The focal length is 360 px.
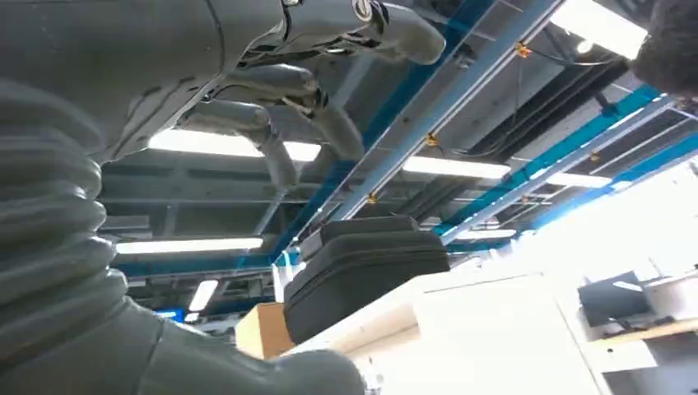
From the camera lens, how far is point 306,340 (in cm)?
57.5

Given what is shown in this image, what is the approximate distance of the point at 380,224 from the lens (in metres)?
0.576
